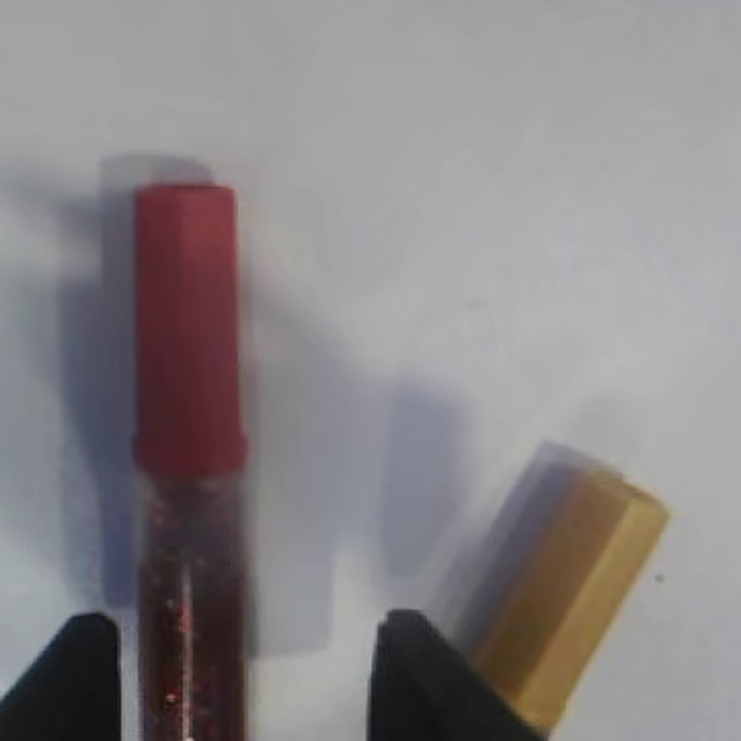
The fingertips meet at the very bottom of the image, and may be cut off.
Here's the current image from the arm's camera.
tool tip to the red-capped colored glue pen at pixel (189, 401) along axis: 0.009 m.
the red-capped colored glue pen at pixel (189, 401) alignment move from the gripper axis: Left by 0.007 m, then up by 0.036 m.
